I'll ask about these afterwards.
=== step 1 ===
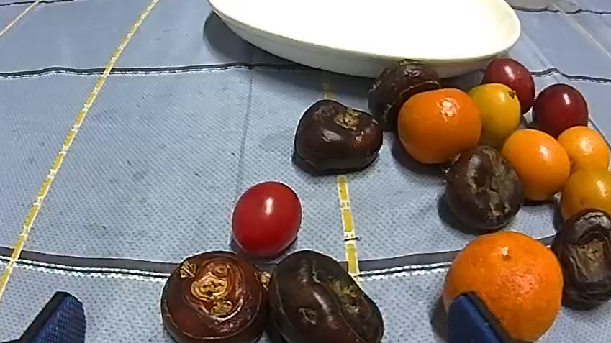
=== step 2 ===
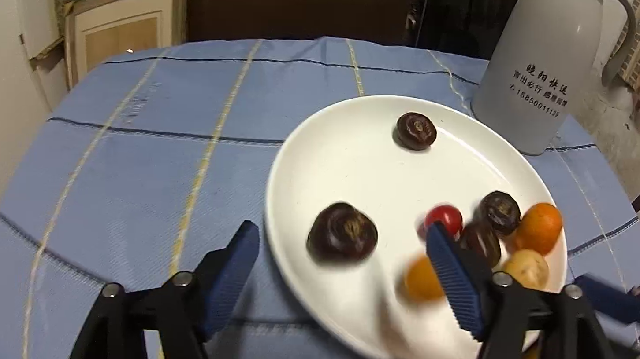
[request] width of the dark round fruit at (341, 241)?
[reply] Approximately 1.7 inches
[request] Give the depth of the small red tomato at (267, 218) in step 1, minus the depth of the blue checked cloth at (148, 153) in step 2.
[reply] -1.7 inches
